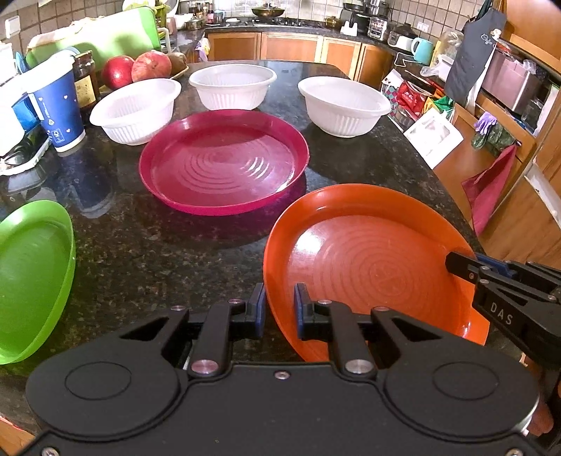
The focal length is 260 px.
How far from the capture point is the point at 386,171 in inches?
11.91

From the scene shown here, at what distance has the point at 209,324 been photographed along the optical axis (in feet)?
0.27

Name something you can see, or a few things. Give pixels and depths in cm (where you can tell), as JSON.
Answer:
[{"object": "blue paper cup", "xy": [58, 105]}, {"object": "green plate", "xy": [32, 277]}, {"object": "jar", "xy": [86, 84], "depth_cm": 28.7}, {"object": "orange plate", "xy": [372, 260], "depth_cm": 19.5}, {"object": "dark granite counter", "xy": [158, 246], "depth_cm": 20.8}, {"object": "magenta plate", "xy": [224, 161], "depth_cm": 28.1}]

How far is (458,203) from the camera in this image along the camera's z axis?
138.4cm

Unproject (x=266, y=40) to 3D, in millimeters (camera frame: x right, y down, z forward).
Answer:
(-165, -1755, 1979)

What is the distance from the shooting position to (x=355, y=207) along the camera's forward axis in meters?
0.23

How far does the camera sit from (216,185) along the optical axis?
0.842 feet

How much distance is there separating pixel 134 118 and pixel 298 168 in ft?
0.65

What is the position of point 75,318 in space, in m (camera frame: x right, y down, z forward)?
(-0.171, 0.073, 0.154)

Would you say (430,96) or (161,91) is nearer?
(161,91)

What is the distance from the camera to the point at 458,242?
0.638ft

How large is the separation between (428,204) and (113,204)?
1.148 feet

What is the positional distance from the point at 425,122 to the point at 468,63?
49.9cm

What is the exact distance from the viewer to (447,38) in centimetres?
118.1

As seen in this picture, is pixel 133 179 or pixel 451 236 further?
pixel 133 179

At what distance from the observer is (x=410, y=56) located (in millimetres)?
1644

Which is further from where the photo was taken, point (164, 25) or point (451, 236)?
point (164, 25)

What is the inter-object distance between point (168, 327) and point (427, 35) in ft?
8.80
